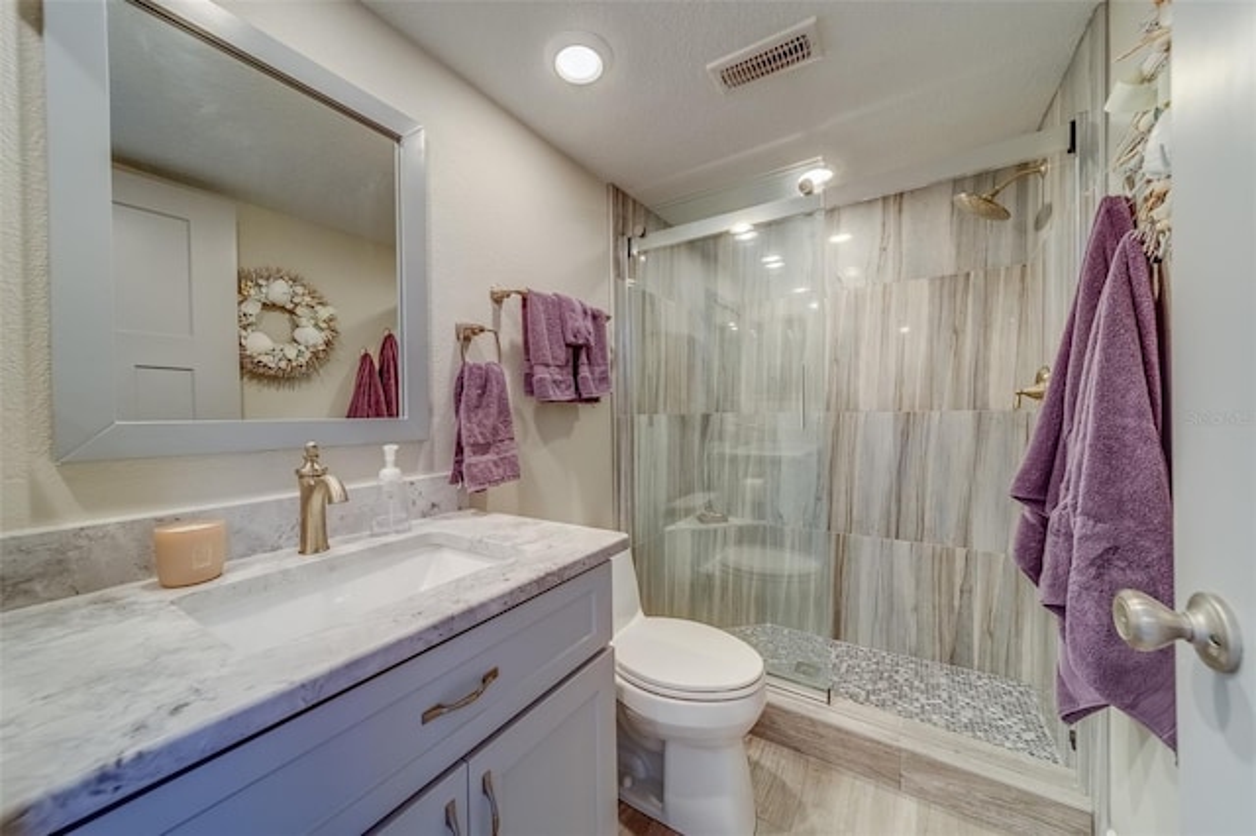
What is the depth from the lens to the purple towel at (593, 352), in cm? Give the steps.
Edge pixels: (593, 306), (593, 402)
Physical span across the view ≈ 36.5 cm
Apparent span = 402 - 306 = 96 px
Focal length ≈ 450 px
Distance from the camera = focal length · physical span / apparent span = 450 · 36.5 / 96 = 171.1 cm
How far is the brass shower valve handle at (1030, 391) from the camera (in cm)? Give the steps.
Edge pixels: (1050, 369), (1014, 406)
Physical span across the view ≈ 18.4 cm
Apparent span = √((1050 - 1014)² + (406 - 369)²) = 52 px
Distance from the camera = focal length · physical span / apparent span = 450 · 18.4 / 52 = 159.2 cm
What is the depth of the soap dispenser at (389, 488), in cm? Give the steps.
Edge pixels: (391, 443), (391, 532)
Physical span across the view ≈ 21.1 cm
Apparent span = 532 - 443 = 89 px
Distance from the camera = focal length · physical span / apparent span = 450 · 21.1 / 89 = 106.7 cm
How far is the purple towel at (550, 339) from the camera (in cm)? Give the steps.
Edge pixels: (545, 292), (551, 402)
Physical span across the view ≈ 37.2 cm
Apparent span = √((551 - 545)² + (402 - 292)²) = 110 px
Distance from the camera = focal length · physical span / apparent span = 450 · 37.2 / 110 = 152.2 cm
